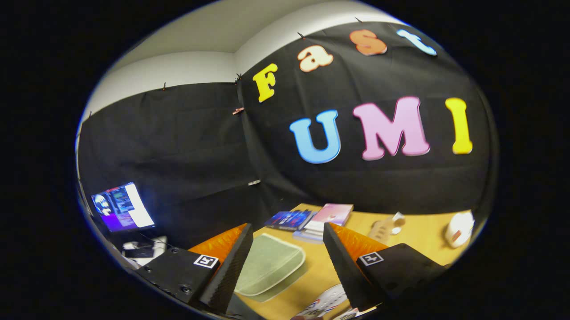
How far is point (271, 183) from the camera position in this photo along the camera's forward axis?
1.252 meters

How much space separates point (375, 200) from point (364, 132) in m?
0.437

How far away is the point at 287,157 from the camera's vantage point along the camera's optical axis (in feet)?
3.515

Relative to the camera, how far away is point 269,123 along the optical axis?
110.4cm

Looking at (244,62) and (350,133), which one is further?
(244,62)

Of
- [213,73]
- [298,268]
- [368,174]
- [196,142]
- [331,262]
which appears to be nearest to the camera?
[298,268]

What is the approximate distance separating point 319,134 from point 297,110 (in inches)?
9.64

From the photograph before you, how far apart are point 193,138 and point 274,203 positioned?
95.1 centimetres

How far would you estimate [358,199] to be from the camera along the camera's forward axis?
780 mm

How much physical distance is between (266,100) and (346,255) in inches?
47.52

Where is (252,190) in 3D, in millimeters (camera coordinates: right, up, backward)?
(-317, -245, -1237)

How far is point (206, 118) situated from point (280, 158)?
0.788 m

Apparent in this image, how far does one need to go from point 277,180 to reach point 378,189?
0.793 meters

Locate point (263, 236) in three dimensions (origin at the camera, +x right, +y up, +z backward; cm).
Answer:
(-9.6, -30.5, -48.6)

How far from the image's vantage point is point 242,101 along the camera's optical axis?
1.278m

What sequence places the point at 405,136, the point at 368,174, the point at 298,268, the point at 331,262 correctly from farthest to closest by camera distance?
the point at 368,174 > the point at 405,136 > the point at 331,262 > the point at 298,268

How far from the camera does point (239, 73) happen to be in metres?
1.322

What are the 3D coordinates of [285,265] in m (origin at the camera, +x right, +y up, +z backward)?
(-0.009, -0.332, -0.330)

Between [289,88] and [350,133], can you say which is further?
[289,88]

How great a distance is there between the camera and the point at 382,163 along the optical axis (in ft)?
2.098

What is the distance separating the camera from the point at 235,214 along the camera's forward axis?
1088 mm

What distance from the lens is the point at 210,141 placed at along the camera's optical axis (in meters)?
1.087

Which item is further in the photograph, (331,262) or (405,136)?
(405,136)
